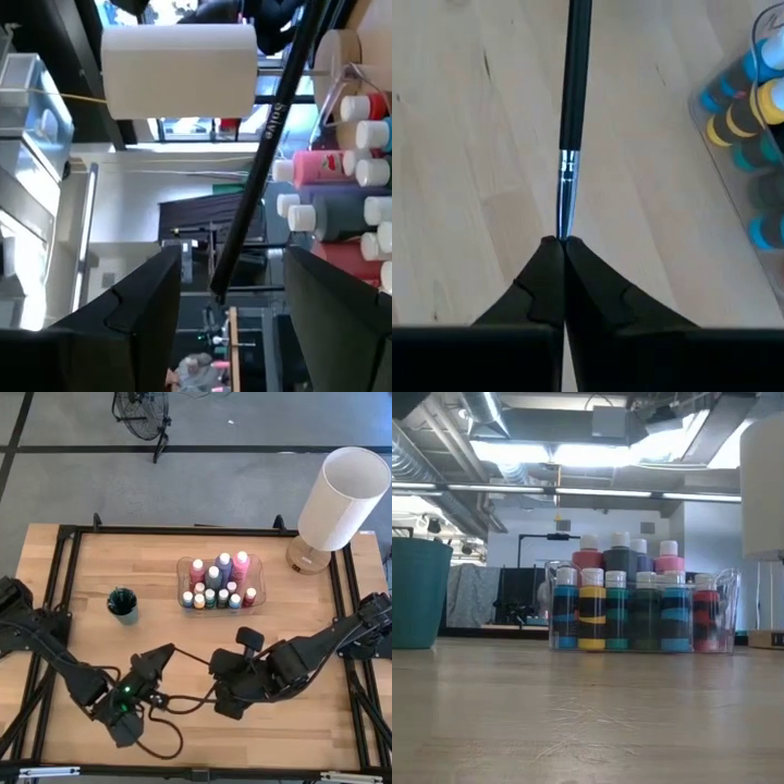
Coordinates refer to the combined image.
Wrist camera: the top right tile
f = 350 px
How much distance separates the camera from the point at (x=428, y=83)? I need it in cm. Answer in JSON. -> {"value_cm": 31.0}
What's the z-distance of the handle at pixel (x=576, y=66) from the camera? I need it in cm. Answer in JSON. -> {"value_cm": 9.5}
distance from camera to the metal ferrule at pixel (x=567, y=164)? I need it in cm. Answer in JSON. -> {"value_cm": 10.1}
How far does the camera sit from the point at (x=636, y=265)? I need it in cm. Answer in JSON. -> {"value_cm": 33.3}
